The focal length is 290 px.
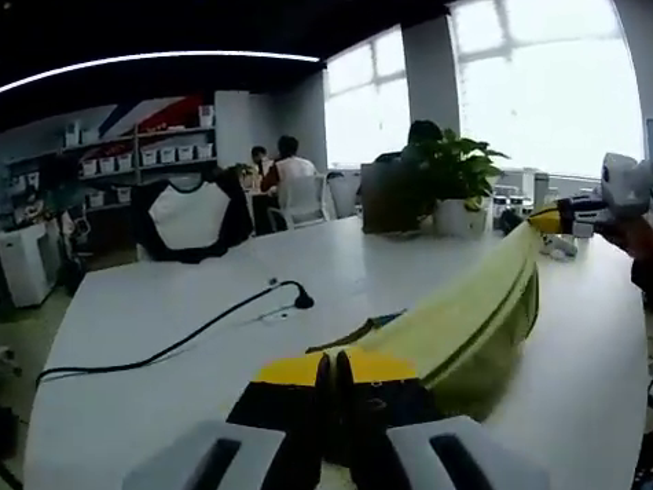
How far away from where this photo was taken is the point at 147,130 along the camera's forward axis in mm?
4014

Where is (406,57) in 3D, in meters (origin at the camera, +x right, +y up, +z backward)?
(0.876, 2.067, -2.624)

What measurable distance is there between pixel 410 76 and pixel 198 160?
11.775 ft

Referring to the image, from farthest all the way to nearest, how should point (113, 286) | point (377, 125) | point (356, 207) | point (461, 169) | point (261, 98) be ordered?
point (261, 98)
point (377, 125)
point (356, 207)
point (461, 169)
point (113, 286)

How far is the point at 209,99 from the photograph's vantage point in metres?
4.497

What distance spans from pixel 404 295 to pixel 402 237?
17.01 inches

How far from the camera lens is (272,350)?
16.38 inches

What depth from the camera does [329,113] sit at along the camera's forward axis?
4106mm

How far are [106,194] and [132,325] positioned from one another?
475.0 centimetres

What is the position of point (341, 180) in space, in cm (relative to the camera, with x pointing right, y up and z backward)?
(10.2, 43.3, -192.7)

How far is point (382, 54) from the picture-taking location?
9.691 feet

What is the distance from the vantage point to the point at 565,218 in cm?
28.2

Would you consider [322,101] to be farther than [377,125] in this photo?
Yes

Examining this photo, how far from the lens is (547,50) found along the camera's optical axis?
141.9cm

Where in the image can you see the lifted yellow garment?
[472, 315]

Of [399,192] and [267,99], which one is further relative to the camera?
[267,99]

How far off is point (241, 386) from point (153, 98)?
17.868 ft

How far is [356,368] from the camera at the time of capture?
9.6 centimetres
